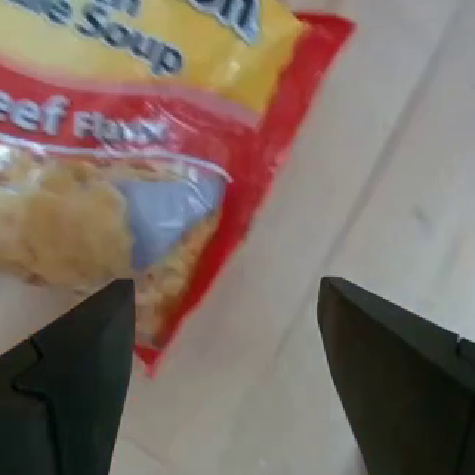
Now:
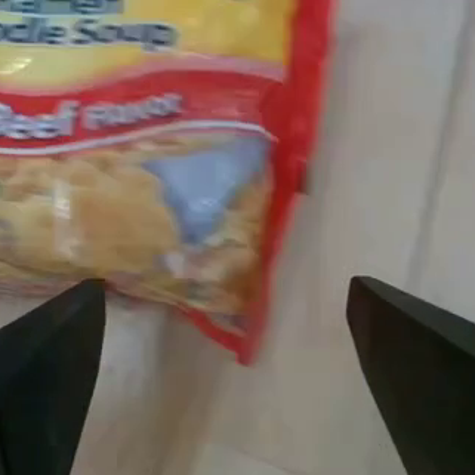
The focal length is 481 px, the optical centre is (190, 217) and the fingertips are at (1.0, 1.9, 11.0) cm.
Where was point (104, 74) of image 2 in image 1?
[101, 79]
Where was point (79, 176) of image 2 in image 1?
[52, 182]
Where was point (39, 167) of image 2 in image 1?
[12, 159]
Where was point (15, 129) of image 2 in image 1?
out of view
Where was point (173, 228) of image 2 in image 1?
[128, 252]
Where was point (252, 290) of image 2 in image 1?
[174, 316]
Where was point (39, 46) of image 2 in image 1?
[38, 17]
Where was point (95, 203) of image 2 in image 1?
[62, 213]
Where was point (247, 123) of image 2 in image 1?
[217, 165]
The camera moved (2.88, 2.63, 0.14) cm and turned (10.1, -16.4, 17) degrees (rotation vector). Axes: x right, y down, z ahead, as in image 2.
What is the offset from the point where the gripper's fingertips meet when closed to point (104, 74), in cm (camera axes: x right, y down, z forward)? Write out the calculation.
Same point in image 1: (101, 79)
Lens distortion: small
Without the rotation = (101, 79) rotated by (-10.1, 16.4, -17) degrees = (216, 179)
Shift in x = 216 − 104 = 112 px
Pixels from centre = 216 − 190 = 26 px
Depth = (focal length × move right − pixels from centre × move ahead) ÷ shift = (481 × 2.88 − 26 × 0.14) ÷ 112 = (1385.28 − 3.64) ÷ 112 = 1381.64 ÷ 112 = 12.3 cm
Right of the camera = (x − centre x) × depth ÷ focal length = (104 − 190) × 12.3 ÷ 481 = -2.2 cm
Down from the camera = (y − centre y) × depth ÷ focal length = (74 − 217) × 12.3 ÷ 481 = -3.7 cm
From the fingertips = (right, down, depth) − fingertips = (-2.2, -3.7, 12.3) − (1.0, 1.9, 11.0) = (-3.2, -5.6, 1.3) cm
Between the fingers? no
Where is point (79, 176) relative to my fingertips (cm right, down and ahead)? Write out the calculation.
Same point in image 1: (52, 182)
Lens distortion: small
Without the rotation = (52, 182) rotated by (-10.1, 16.4, -17) degrees = (200, 287)
Shift in x = 200 − 79 = 121 px
Pixels from centre = 200 − 190 = 10 px
Depth = (focal length × move right − pixels from centre × move ahead) ÷ shift = (481 × 2.88 − 10 × 0.14) ÷ 121 = (1385.28 − 1.4) ÷ 121 = 1383.88 ÷ 121 = 11.4 cm
Right of the camera = (x − centre x) × depth ÷ focal length = (79 − 190) × 11.4 ÷ 481 = -2.6 cm
Down from the camera = (y − centre y) × depth ÷ focal length = (176 − 217) × 11.4 ÷ 481 = -1.0 cm
From the fingertips = (right, down, depth) − fingertips = (-2.6, -1.0, 11.4) − (1.0, 1.9, 11.0) = (-3.6, -2.9, 0.4) cm
Between the fingers? no
